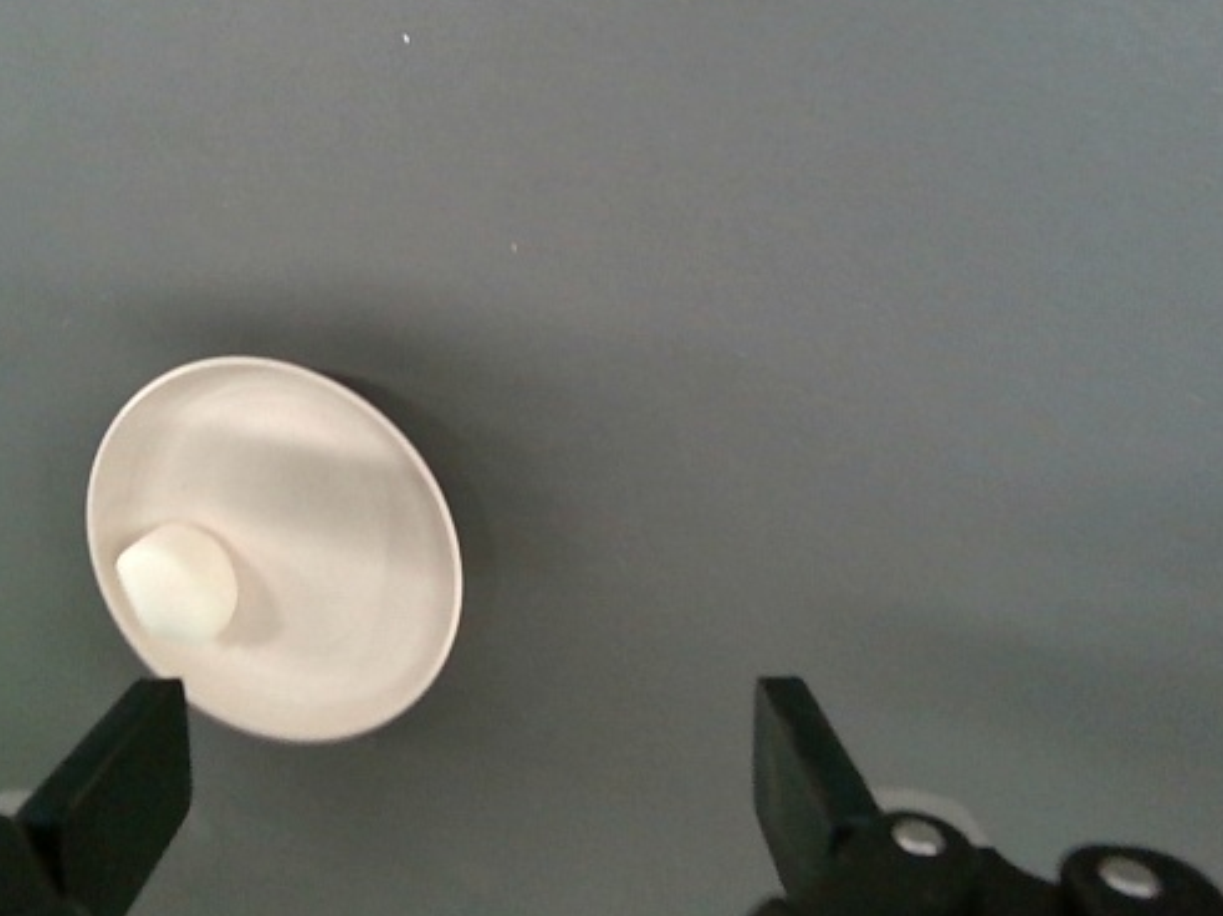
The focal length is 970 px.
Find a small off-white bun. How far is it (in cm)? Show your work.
Location: (175, 582)
Edge pixels: (158, 530), (205, 643)
Span in pixels = sqrt((205 - 158)^2 + (643 - 530)^2) = 122 px
Real span ≈ 6.5 cm
Depth = focal length * real span / span in pixels = 970 * 6.5 / 122 = 51.7 cm
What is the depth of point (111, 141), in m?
0.457
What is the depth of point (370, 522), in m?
0.467
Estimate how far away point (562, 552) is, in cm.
45.3
